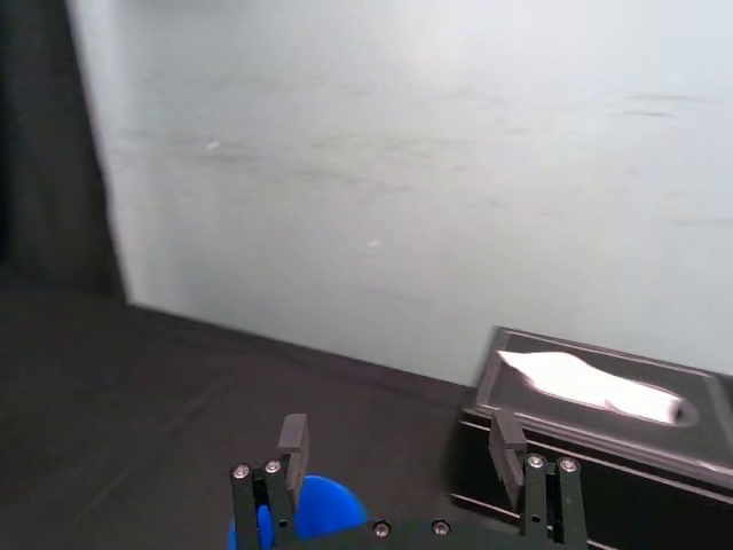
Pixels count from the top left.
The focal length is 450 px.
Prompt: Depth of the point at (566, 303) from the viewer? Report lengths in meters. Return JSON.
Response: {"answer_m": 0.670}

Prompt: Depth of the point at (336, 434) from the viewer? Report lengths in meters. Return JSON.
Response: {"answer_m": 0.420}

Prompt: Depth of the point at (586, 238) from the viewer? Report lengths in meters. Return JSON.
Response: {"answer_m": 0.623}

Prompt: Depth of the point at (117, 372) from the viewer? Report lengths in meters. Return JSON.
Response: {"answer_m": 0.498}

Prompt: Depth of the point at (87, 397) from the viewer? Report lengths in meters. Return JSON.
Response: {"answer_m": 0.461}

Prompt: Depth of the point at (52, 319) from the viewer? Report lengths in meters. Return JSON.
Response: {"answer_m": 0.601}

